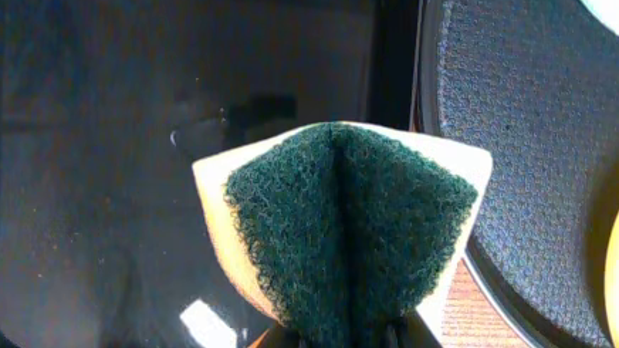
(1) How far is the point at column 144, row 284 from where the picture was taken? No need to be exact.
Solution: Roughly 9 inches
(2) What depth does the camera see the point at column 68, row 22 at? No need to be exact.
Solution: Roughly 8 inches
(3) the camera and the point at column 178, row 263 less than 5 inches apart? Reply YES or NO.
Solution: NO
